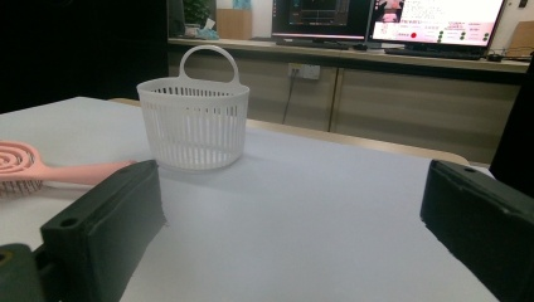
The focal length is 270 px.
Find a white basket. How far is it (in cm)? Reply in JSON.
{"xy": [193, 108], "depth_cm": 29.9}
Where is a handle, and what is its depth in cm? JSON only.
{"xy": [212, 47], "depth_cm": 35.7}
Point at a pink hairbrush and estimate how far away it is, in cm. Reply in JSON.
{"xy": [24, 171], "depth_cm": 26.9}
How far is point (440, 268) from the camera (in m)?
0.212
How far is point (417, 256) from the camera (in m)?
0.224
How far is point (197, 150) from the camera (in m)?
0.320
